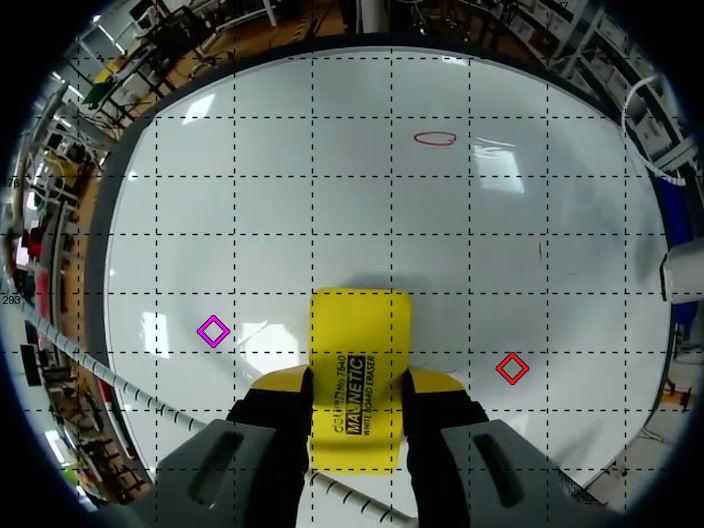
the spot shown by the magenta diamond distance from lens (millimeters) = 138
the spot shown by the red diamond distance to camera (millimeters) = 121
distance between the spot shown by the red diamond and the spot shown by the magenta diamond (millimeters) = 208
